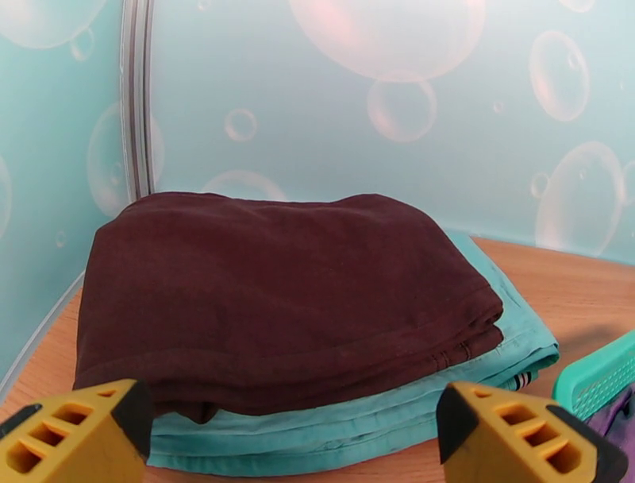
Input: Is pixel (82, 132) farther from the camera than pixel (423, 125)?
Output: No.
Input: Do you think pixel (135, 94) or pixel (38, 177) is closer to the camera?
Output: Pixel (38, 177).
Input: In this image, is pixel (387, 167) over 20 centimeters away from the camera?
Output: Yes.
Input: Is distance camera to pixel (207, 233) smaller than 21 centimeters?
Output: No.
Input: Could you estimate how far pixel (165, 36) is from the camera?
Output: ~39.2 centimeters.
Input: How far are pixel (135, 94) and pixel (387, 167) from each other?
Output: ~39.0 centimeters.
